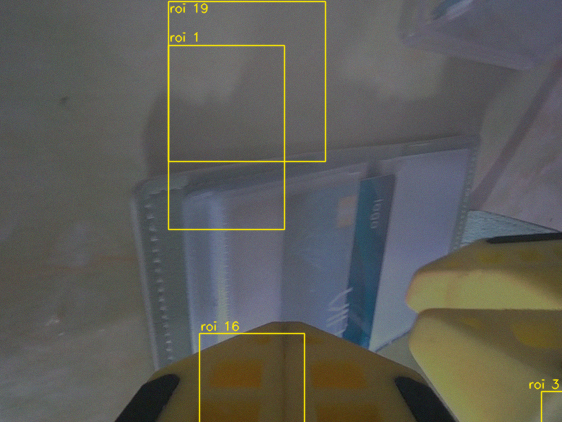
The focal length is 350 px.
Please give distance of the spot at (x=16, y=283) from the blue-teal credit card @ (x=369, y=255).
11.1 cm.
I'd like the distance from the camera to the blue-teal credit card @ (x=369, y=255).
13.5 cm.
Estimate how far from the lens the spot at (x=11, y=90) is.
6.7 cm.
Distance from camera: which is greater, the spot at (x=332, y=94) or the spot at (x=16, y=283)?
The spot at (x=332, y=94).
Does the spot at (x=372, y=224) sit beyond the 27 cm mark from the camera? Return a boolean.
False
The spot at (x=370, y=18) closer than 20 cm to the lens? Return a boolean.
True
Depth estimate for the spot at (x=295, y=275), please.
11.3 cm.
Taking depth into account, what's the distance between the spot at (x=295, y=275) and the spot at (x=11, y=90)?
8.7 cm.
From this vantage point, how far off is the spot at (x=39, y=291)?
8.1 cm.
